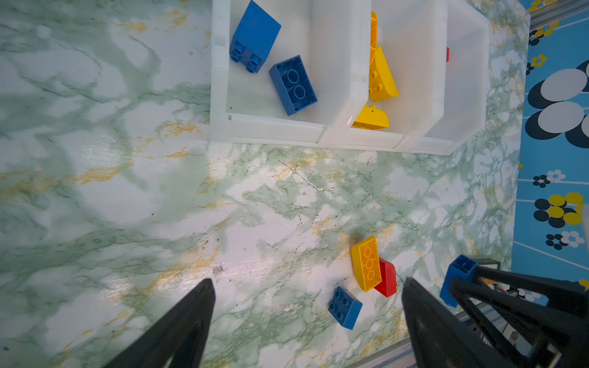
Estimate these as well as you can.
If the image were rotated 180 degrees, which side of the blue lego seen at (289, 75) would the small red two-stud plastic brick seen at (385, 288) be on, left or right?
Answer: left
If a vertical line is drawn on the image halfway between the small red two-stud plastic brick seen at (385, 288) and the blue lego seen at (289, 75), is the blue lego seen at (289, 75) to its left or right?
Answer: left
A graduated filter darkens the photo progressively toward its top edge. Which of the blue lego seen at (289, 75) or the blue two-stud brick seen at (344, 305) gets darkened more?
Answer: the blue lego
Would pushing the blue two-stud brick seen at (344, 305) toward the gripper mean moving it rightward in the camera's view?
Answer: no
